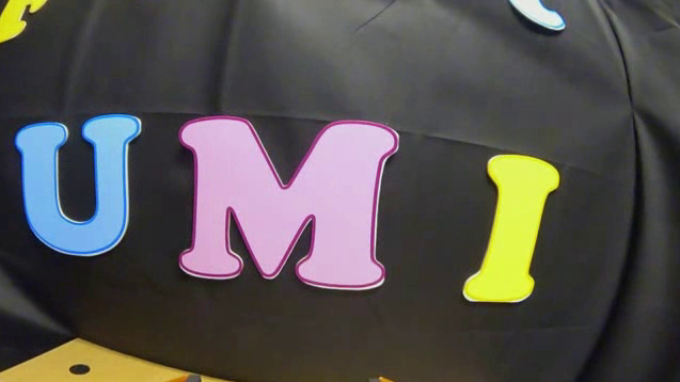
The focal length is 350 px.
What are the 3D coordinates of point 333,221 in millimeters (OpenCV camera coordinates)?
(-10, 55, 544)

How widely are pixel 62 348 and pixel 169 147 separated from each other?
0.720 m

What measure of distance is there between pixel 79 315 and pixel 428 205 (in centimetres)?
82.6

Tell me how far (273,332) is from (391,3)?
0.732 metres

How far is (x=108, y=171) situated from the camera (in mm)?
526

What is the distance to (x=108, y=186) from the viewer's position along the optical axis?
52.9 centimetres

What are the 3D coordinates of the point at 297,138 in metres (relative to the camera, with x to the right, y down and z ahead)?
(-0.066, -0.097, 0.540)

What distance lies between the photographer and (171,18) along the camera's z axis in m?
0.528

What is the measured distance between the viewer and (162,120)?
536 mm

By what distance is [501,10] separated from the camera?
54.6 cm

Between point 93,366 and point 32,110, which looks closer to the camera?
point 32,110

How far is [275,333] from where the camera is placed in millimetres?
576

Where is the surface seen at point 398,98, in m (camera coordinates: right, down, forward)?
(0.100, -0.173, 0.542)

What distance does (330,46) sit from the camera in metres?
0.541

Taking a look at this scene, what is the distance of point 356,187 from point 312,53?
0.267 meters

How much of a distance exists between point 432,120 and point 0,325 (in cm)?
120.0

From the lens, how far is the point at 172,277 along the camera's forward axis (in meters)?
0.559

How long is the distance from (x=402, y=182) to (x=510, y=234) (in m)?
0.222

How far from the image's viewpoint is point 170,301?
1.862 feet
